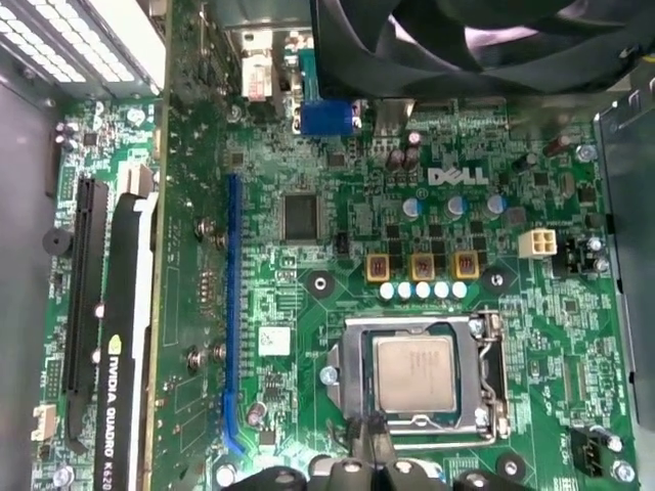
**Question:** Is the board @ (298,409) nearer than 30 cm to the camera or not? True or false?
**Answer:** True

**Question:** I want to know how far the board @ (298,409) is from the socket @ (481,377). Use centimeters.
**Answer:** 7.6

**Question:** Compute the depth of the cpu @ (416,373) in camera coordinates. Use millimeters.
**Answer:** 161

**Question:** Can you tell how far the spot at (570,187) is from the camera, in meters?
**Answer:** 0.176

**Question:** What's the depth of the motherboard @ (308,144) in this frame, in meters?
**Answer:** 0.181

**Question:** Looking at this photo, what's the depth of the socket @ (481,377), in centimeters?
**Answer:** 16.4

